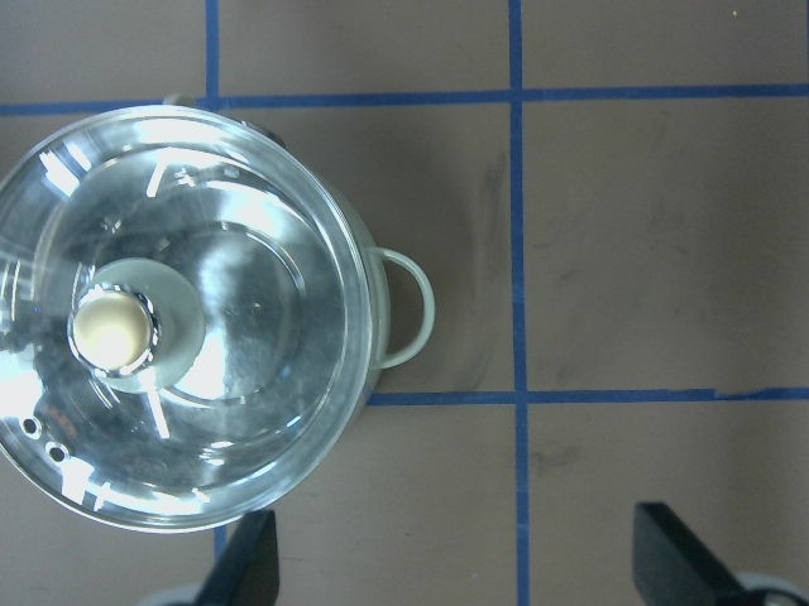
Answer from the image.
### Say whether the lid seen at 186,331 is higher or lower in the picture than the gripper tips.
In the picture, the lid seen at 186,331 appears higher than the gripper tips.

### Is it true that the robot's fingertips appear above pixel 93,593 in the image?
Yes.

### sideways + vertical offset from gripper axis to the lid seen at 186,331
Go 12.5 cm left and 3.1 cm up.

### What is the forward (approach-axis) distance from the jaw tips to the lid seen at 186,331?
I'd say 14.1 cm.

